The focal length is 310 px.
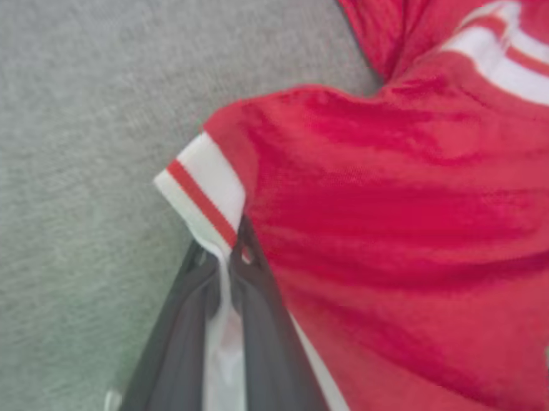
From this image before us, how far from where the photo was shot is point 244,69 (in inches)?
4.01

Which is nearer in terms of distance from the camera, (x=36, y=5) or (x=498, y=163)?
(x=36, y=5)

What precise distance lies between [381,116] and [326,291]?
0.203ft

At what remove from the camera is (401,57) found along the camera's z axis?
111 mm

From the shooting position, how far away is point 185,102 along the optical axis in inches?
3.84

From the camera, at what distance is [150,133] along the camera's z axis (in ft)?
0.313

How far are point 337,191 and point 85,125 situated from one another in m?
0.085

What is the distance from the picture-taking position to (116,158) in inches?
3.67

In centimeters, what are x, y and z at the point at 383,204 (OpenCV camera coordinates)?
(3.6, 0.0, 10.7)

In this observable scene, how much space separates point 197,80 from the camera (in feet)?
0.323

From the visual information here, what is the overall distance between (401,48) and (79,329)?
14.8 centimetres

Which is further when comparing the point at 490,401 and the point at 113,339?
the point at 490,401

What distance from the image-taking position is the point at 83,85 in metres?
0.091

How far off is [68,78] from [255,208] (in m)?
0.074

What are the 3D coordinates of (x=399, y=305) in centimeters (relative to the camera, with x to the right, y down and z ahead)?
(4.3, 3.5, 11.0)

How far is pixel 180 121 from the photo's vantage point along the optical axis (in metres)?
0.097

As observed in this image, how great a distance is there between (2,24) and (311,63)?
10.4cm

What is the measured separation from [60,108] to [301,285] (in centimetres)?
9.8

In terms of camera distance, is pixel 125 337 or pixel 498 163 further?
pixel 498 163

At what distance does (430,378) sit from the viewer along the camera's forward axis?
0.383 ft

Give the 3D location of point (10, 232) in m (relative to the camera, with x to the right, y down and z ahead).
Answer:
(-0.084, 0.009, 0.087)
